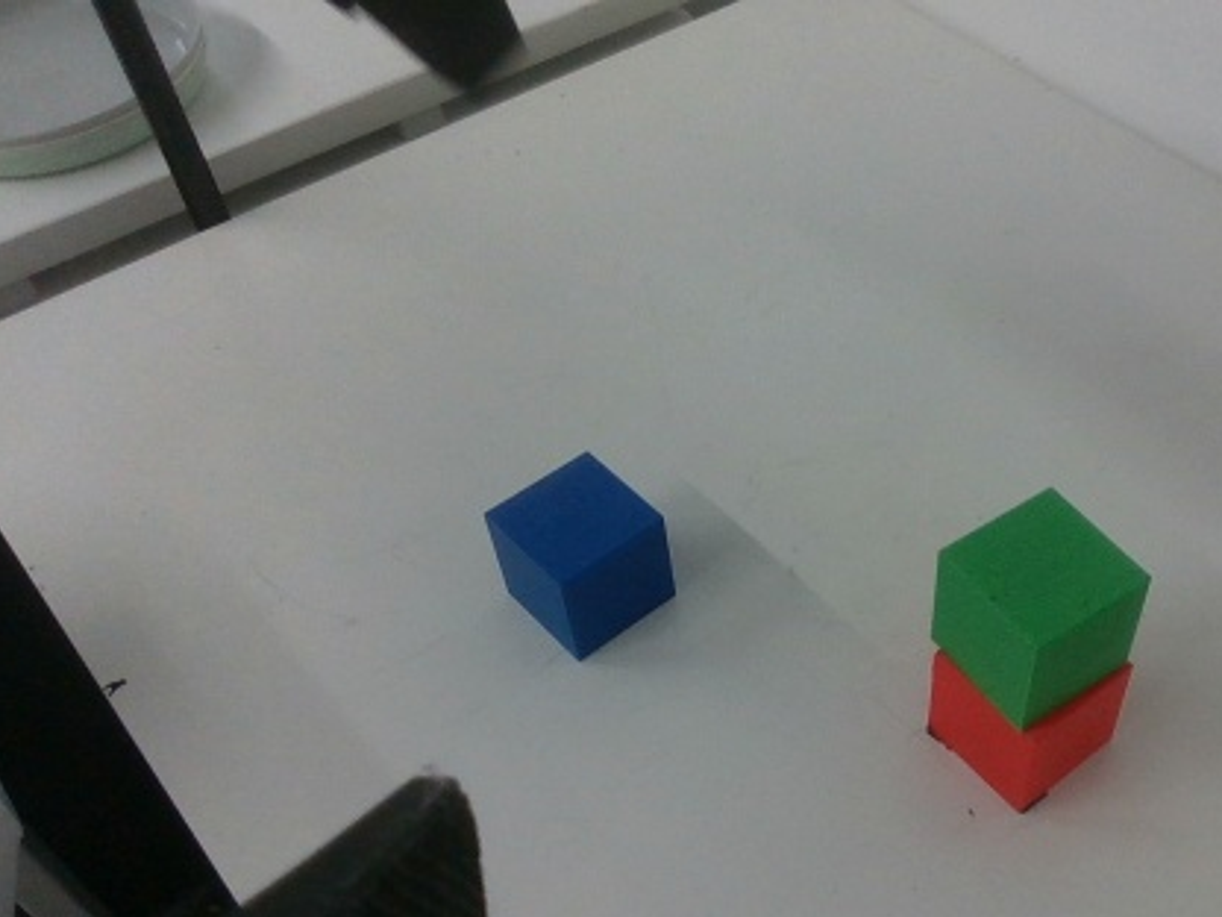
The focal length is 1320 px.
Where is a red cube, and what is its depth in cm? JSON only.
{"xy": [1014, 759], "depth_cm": 46.1}
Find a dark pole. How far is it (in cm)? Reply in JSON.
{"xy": [174, 142], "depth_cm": 66.7}
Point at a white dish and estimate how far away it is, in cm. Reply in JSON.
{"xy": [4, 92], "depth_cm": 76.7}
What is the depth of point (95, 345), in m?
0.646
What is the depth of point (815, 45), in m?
0.827
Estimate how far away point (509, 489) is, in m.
0.584
